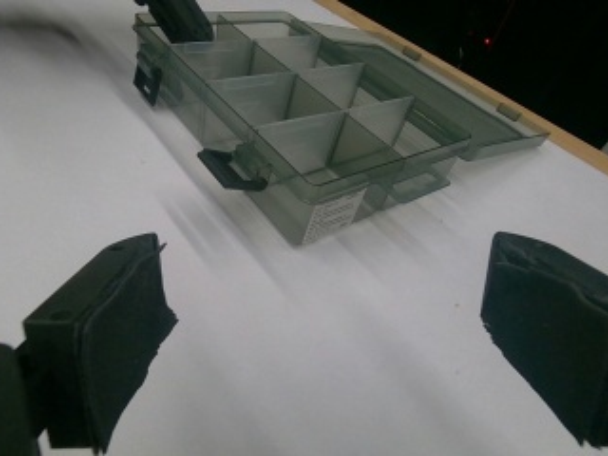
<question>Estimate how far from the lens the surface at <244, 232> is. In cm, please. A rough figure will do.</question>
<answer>21</answer>
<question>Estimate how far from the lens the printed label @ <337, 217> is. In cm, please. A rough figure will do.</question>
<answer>21</answer>
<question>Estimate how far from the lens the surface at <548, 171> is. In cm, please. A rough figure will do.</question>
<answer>33</answer>
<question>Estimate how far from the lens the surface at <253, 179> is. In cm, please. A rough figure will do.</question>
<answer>20</answer>
